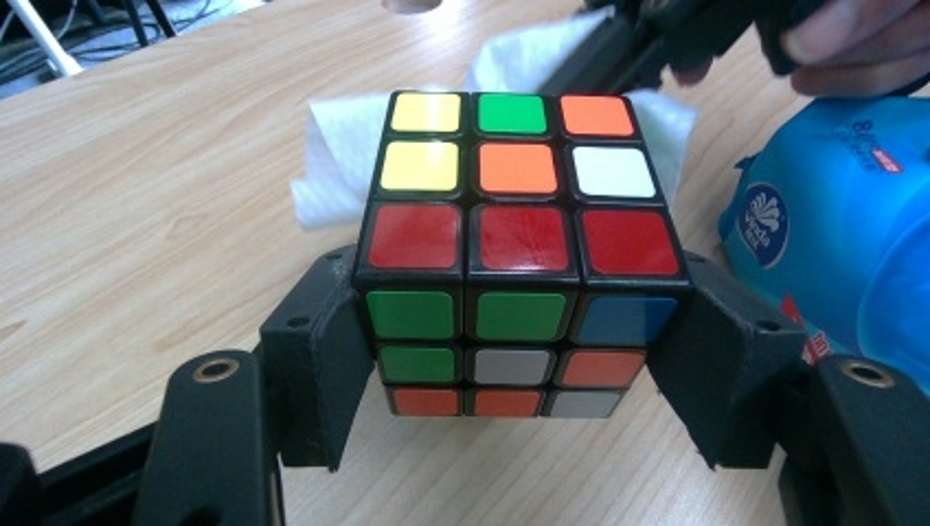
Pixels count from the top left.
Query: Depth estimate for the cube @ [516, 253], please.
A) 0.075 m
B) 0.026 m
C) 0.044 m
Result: A
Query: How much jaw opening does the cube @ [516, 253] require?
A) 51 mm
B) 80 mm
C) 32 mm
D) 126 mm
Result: A
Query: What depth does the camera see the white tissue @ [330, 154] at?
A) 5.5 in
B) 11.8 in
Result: A
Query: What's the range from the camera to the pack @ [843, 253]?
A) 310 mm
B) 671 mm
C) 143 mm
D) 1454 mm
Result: C
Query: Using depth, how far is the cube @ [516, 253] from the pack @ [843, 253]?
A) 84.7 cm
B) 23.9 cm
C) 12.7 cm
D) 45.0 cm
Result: C
